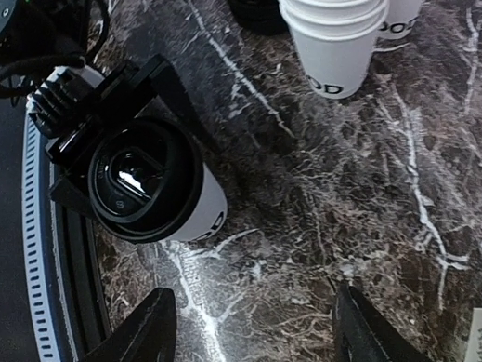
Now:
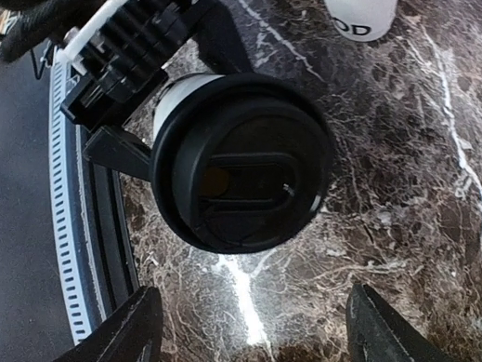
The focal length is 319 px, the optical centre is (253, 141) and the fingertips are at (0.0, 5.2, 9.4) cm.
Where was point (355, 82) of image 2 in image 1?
[324, 139]
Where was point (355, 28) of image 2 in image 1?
[327, 87]
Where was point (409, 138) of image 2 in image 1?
[373, 195]
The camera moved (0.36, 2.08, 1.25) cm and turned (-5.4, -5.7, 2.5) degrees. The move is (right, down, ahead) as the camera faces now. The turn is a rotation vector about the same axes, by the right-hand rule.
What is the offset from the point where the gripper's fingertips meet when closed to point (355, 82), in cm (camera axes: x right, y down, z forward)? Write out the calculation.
In image 1: (324, 139)
Lens distortion: too large to triangulate
Depth: about 28.3 cm
Right of the camera: about 9.5 cm
Down from the camera: about -5.5 cm
From the fingertips = (right, down, depth) - fingertips = (9.5, -5.5, 28.3) - (0.0, 5.2, 9.4) = (9.5, -10.7, 18.9) cm
Between the fingers? no
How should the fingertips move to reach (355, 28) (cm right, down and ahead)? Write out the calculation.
In image 1: (327, 87)
Lens distortion: too large to triangulate
Depth: about 27.0 cm
Right of the camera: about 9.4 cm
Down from the camera: about -10.4 cm
From the fingertips = (right, down, depth) - fingertips = (9.4, -10.4, 27.0) - (0.0, 5.2, 9.4) = (9.4, -15.6, 17.6) cm
Between the fingers? no
